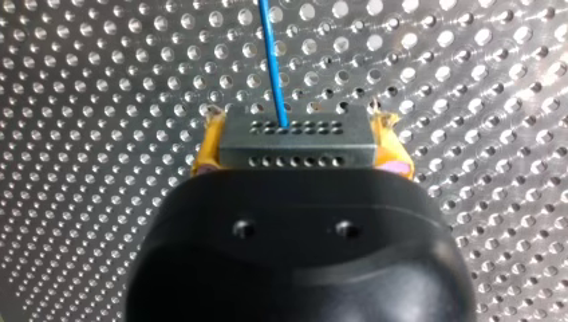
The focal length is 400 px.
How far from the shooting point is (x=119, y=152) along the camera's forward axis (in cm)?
32.7

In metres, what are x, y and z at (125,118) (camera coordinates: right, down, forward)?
(-0.122, -0.036, 0.311)

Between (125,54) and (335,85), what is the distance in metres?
0.15

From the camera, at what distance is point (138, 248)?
37.1 cm

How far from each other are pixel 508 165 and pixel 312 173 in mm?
210

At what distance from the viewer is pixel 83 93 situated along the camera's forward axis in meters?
0.31

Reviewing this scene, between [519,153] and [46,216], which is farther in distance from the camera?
[46,216]

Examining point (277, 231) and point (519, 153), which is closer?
point (277, 231)

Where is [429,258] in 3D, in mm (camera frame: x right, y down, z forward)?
(27, 17, 74)

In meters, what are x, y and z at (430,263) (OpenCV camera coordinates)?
(0.027, 0.018, 0.074)

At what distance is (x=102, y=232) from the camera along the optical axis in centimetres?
37.3

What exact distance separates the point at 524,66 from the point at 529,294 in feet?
0.55

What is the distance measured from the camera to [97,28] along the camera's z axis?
0.932 feet

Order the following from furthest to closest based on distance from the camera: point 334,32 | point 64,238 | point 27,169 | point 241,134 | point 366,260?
point 64,238, point 27,169, point 334,32, point 241,134, point 366,260

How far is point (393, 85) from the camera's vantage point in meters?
0.25

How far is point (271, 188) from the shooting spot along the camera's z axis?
0.290ft

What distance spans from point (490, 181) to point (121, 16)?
0.886 ft

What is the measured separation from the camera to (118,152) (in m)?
0.33

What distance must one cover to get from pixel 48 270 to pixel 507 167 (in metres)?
0.43

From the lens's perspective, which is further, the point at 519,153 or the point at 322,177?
the point at 519,153

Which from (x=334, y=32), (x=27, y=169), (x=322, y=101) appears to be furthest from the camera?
(x=27, y=169)

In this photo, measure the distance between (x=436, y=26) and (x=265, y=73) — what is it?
0.11 m

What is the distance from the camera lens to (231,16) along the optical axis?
10.12 inches
